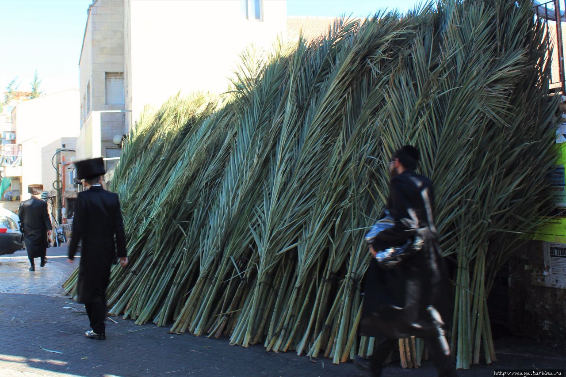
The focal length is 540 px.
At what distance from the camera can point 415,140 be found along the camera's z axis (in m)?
4.58

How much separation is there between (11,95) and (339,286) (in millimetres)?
73086

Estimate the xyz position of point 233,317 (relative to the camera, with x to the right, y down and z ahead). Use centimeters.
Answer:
(-47, 124, 517)

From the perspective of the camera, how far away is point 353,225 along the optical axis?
4547 mm

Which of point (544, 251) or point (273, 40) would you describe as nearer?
point (544, 251)

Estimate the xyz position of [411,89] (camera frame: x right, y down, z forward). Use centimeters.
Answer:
(117, -90, 489)

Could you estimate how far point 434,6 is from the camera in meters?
5.66

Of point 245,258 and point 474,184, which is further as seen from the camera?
point 245,258

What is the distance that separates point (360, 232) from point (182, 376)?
181 cm

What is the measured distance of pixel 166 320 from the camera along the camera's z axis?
5590 mm

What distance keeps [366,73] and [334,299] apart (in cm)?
227

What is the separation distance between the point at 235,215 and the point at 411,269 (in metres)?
2.35

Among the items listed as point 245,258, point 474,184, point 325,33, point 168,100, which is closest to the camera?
point 474,184

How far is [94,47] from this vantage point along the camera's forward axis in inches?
647

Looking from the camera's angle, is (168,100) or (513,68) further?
(168,100)

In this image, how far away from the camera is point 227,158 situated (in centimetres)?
629

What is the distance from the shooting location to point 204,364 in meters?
4.33

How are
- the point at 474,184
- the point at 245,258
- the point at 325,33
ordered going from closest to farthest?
the point at 474,184 → the point at 245,258 → the point at 325,33

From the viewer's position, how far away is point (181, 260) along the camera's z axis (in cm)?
582

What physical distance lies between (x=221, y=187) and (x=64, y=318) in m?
2.28

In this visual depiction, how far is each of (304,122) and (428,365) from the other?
261 centimetres

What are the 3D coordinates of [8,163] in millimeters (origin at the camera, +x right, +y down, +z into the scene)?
(-22282, -2011, 43719)

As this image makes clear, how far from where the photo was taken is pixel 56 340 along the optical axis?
5055 mm
